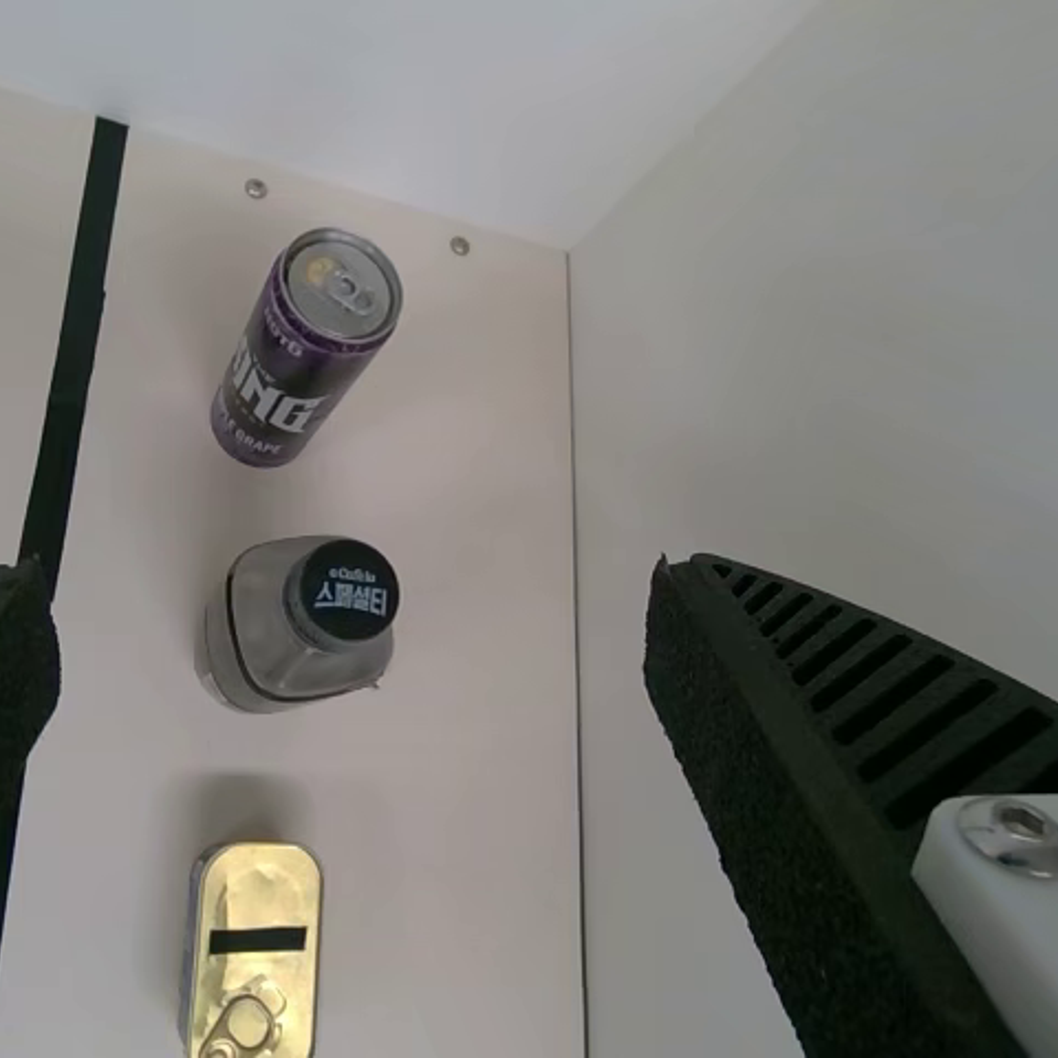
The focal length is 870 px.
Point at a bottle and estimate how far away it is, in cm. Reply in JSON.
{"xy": [303, 629], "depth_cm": 31.4}
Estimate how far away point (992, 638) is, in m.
0.302
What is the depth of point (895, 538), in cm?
34.3
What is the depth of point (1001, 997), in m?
0.054
